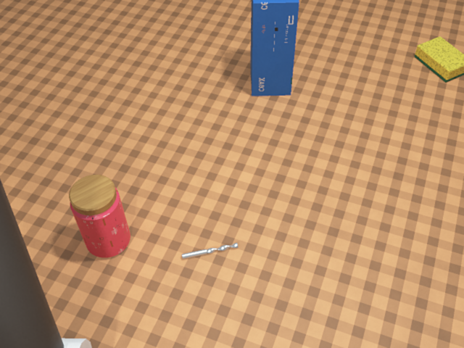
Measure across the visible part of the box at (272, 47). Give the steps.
True span ≈ 7.7 cm
Edge pixels: (251, 47), (294, 48)
Span in the image = √((294 - 251)² + (48 - 47)²) = 43 px
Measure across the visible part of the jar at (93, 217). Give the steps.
True span ≈ 6.5 cm
Edge pixels: (77, 223), (122, 208)
Span in the image = √((122 - 77)² + (223 - 208)²) = 47 px
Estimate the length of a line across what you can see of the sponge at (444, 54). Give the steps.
True span ≈ 6.6 cm
Edge pixels: (431, 71), (452, 46)
Span in the image = √((452 - 431)² + (71 - 46)²) = 33 px
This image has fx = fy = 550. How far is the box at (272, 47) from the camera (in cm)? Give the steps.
Distance = focal length × true span / span in the image = 550 × 7.7 / 43 = 98.5 cm
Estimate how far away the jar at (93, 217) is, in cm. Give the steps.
Distance = focal length × true span / span in the image = 550 × 6.5 / 47 = 76.1 cm
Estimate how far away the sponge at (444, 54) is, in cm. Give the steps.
Distance = focal length × true span / span in the image = 550 × 6.6 / 33 = 110.0 cm
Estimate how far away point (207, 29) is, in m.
1.199
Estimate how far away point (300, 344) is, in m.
0.746
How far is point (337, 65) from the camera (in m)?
1.115
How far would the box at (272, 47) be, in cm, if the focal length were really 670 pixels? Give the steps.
Distance = focal length × true span / span in the image = 670 × 7.7 / 43 = 120.0 cm
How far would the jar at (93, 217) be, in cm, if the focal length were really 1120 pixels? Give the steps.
Distance = focal length × true span / span in the image = 1120 × 6.5 / 47 = 154.9 cm
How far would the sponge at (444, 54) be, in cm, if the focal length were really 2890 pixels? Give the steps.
Distance = focal length × true span / span in the image = 2890 × 6.6 / 33 = 578.0 cm
